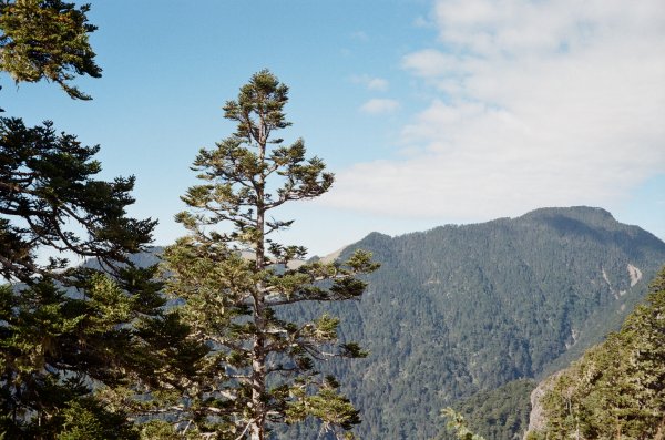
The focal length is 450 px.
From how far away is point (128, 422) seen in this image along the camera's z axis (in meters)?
11.7

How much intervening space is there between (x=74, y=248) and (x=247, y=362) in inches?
401

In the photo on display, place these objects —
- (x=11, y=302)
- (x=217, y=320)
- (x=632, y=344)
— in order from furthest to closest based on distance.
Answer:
1. (x=632, y=344)
2. (x=217, y=320)
3. (x=11, y=302)

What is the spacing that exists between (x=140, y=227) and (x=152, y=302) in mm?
2157

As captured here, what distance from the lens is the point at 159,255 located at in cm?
1703

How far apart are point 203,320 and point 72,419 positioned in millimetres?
7043

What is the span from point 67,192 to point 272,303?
9554 mm

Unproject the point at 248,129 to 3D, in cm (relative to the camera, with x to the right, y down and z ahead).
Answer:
(-381, -413, 2025)

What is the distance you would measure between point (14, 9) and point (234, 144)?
10052 mm

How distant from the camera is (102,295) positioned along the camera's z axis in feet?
28.9

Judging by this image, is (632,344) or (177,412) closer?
(177,412)

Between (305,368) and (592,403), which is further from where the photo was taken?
(592,403)

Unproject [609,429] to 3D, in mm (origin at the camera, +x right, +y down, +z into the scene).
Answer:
(23075, 17480, 37156)

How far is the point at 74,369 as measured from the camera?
990cm

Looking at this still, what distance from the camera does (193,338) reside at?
54.2 ft

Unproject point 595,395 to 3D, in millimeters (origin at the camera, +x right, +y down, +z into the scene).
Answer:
(24958, 16604, 42219)

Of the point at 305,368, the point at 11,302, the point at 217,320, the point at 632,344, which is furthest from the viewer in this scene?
the point at 632,344

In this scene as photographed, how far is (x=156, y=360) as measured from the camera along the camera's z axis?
32.6ft

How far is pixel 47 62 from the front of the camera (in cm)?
996

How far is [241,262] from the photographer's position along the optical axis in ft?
52.6

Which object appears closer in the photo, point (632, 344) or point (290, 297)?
point (290, 297)

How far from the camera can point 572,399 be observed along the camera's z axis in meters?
43.9

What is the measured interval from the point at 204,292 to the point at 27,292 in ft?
23.7
